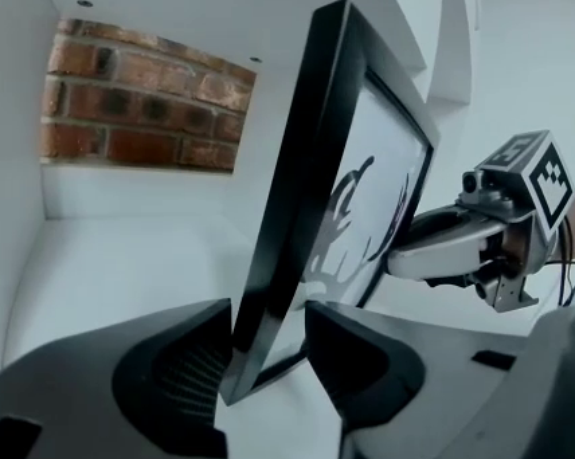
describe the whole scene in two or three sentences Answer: a tilted picture in a black frame, with dark shapes on a pale background, is gripped at its lower edge by two dark fingertips. on the right, a second gripper with a black and white square marker on it is at the other side of the frame. the surroundings are mostly white panels, with a patch of red-brown brick showing at the upper left.
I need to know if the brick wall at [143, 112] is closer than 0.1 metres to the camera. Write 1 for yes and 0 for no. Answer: 0
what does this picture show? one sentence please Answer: a gripper is holding the edge of a black-framed picture in a white shelf-like space, with another robotic gripper at the picture's other side.
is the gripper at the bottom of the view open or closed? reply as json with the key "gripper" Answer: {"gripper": "closed around the edge of the frame"}
